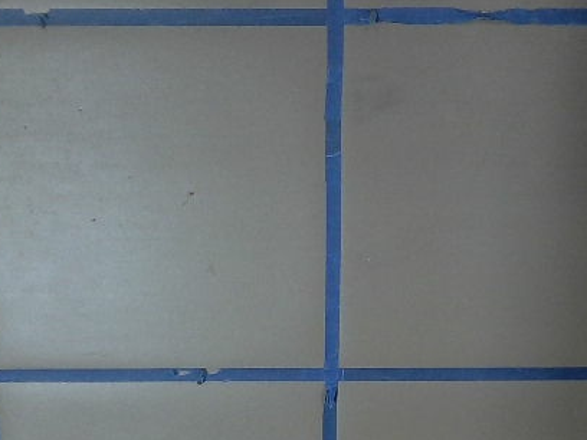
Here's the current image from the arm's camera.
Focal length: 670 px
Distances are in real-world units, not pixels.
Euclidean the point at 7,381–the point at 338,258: 24.9 centimetres.
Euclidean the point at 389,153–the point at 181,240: 14.9 centimetres.
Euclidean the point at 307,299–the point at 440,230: 10.2 centimetres.
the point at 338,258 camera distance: 45.0 centimetres.
